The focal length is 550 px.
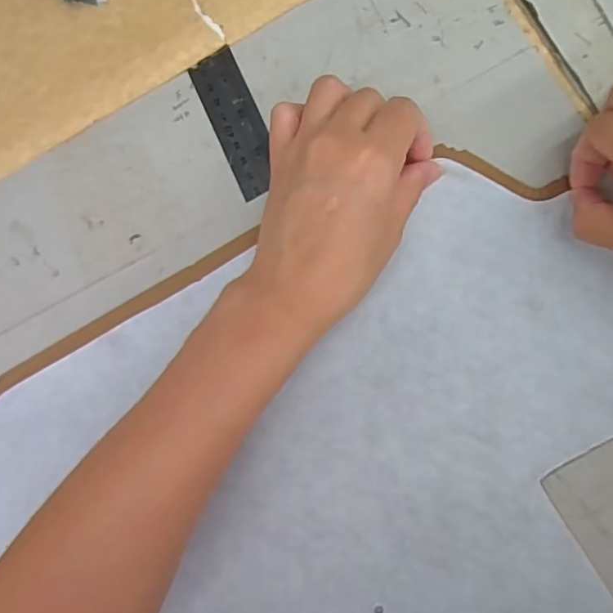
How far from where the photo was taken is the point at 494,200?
0.30m

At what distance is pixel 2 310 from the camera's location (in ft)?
1.06

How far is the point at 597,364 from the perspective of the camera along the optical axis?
0.950 feet

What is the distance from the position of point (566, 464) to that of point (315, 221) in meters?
0.18

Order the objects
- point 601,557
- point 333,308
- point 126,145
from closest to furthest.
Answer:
point 333,308 < point 601,557 < point 126,145

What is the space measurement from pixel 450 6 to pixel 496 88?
0.06 meters

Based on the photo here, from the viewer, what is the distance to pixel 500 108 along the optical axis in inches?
11.97

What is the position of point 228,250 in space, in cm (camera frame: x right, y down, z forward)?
(-4.5, -3.3, 31.4)

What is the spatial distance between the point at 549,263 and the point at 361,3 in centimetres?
18.4

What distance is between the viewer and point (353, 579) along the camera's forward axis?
29.8 centimetres

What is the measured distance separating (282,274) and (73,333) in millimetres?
145

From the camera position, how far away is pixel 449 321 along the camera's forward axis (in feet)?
0.98

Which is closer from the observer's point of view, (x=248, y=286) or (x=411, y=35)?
(x=248, y=286)

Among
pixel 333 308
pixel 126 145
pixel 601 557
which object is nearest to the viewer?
pixel 333 308

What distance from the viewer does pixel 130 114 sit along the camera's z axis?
12.59 inches

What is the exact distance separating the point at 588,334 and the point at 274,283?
6.60 inches

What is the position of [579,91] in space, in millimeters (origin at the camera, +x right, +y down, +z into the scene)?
(151, -119, 298)

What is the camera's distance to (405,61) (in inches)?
12.17

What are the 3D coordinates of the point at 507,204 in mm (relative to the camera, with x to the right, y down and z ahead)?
(109, -56, 298)

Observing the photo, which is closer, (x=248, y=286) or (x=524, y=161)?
(x=248, y=286)

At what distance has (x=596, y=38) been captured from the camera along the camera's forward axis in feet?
0.97

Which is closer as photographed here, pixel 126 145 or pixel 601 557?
pixel 601 557

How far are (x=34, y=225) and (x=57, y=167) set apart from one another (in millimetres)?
38
